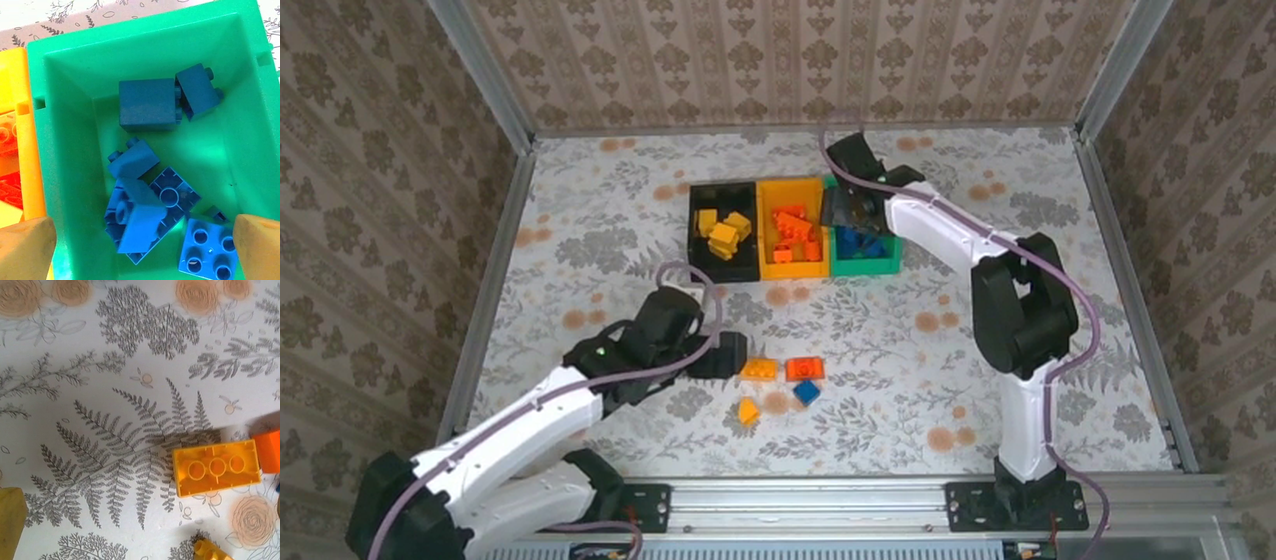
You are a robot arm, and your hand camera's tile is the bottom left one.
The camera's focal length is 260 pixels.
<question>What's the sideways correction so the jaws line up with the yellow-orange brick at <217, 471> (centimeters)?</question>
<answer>4.8 cm right</answer>
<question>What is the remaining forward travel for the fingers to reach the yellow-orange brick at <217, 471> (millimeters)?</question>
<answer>73 mm</answer>
